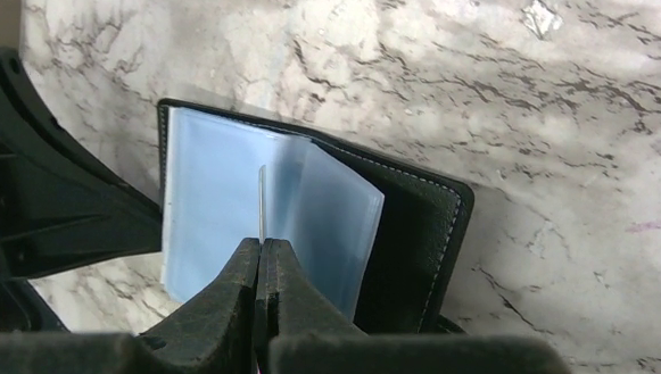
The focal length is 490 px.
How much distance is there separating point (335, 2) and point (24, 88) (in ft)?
0.484

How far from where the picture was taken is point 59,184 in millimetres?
216

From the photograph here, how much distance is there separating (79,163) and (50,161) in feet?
0.046

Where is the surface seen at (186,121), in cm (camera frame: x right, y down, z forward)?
(-6.5, -3.0, 21.6)

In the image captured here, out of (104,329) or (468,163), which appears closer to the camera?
(468,163)

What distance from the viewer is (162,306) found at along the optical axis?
27.4 cm

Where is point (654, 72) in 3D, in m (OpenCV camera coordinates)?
(0.085, -0.030, 0.136)

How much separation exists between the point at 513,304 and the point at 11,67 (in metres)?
0.230

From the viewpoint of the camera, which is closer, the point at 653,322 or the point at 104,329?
the point at 653,322

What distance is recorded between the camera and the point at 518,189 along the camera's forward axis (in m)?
0.158

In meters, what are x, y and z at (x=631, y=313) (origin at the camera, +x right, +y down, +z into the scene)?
(0.084, 0.035, 0.144)

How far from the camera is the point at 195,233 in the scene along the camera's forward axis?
0.734 feet

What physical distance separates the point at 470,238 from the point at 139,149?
0.189 meters

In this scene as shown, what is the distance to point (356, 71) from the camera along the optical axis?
0.613 ft

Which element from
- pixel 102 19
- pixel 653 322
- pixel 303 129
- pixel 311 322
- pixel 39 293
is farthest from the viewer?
pixel 39 293

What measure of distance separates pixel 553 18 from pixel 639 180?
51 millimetres

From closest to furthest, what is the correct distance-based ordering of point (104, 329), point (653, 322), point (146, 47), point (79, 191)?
point (653, 322) → point (79, 191) → point (146, 47) → point (104, 329)

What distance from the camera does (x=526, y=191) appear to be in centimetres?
15.7

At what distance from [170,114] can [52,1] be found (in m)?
0.167

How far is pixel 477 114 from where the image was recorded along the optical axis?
6.41 inches

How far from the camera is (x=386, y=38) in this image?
17.9 cm

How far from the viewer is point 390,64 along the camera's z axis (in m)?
0.178
